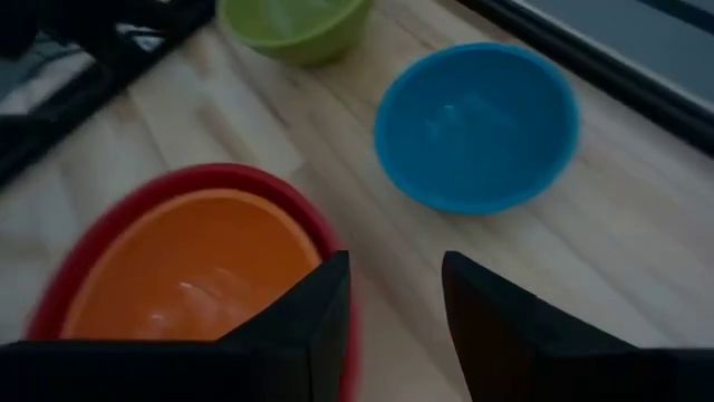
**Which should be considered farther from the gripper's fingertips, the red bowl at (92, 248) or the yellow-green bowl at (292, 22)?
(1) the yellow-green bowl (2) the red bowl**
1

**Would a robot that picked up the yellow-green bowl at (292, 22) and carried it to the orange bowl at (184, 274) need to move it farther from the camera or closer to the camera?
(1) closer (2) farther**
1

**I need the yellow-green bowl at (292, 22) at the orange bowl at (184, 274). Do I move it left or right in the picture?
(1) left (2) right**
1

